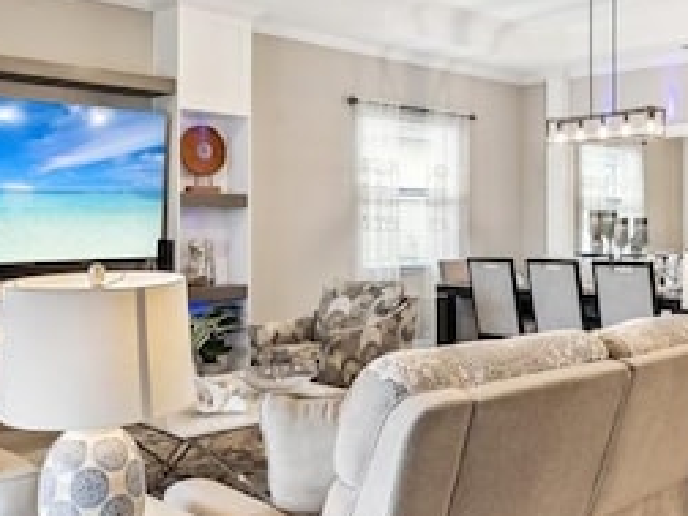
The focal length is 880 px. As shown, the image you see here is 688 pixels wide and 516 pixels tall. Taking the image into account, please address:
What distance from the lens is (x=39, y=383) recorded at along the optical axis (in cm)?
174

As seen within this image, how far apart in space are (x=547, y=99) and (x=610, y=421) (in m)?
6.88

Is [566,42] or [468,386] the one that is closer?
[468,386]

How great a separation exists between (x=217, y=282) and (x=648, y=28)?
4.16m

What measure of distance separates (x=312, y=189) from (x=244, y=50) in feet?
4.36

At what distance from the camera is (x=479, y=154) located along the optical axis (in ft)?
27.9

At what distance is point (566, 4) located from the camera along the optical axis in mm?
6881

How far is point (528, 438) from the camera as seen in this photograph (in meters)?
1.92

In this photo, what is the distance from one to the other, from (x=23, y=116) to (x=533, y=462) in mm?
4248

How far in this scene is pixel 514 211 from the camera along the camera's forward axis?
886cm

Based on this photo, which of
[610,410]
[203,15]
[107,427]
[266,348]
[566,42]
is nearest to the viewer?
[107,427]

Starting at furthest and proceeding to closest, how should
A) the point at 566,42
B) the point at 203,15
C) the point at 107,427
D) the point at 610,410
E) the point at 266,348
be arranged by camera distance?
the point at 566,42, the point at 203,15, the point at 266,348, the point at 610,410, the point at 107,427

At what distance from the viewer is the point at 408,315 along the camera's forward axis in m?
5.23

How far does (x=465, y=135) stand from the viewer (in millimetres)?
8215

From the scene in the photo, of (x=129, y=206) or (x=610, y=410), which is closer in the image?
(x=610, y=410)

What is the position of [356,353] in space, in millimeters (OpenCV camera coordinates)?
(81, 534, 5000)

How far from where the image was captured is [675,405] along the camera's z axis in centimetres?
238

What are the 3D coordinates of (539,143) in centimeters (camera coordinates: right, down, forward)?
(199, -117, 876)

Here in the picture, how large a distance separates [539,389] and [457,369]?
7.6 inches

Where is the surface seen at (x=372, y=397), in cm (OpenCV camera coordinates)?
(6, 28, 181)

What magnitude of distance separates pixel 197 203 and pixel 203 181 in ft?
0.77

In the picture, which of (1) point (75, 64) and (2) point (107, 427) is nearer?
(2) point (107, 427)

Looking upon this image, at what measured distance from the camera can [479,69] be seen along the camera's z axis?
831 centimetres
